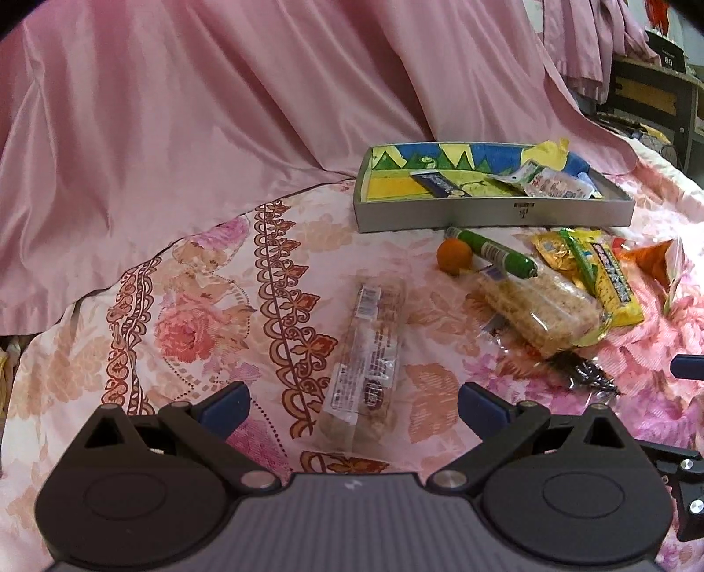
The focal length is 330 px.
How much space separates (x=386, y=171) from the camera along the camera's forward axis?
0.486 meters

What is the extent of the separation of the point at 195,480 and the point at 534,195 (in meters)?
0.427

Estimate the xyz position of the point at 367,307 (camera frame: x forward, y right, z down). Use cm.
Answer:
(22.3, 0.9, 0.1)

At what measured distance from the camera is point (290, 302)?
274 millimetres

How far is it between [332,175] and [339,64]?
0.199m

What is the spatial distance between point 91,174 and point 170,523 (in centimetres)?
53.3

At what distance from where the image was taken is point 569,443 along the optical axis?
6.3 centimetres

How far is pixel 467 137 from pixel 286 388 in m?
0.530

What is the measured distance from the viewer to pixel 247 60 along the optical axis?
1.183ft

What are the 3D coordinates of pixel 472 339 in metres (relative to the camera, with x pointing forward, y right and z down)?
(0.225, 0.086, 0.025)

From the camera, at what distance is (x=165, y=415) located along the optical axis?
0.081 meters

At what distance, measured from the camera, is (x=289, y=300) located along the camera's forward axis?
0.904 feet

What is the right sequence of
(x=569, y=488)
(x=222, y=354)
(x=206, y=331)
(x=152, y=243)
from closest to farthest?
(x=569, y=488) < (x=222, y=354) < (x=206, y=331) < (x=152, y=243)

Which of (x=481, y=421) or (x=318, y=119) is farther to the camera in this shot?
(x=318, y=119)

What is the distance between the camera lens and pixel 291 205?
420mm

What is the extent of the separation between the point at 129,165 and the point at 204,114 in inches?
5.94

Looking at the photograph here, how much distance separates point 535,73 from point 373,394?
2.196 feet

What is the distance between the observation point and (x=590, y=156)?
424 millimetres

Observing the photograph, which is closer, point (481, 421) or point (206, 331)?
point (481, 421)

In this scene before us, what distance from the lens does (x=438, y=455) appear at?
167 mm

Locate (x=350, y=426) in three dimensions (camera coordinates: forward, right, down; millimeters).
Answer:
(163, -1, 63)

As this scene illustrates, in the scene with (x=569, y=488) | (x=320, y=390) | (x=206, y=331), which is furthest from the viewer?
(x=206, y=331)

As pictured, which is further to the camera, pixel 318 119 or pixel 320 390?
pixel 318 119
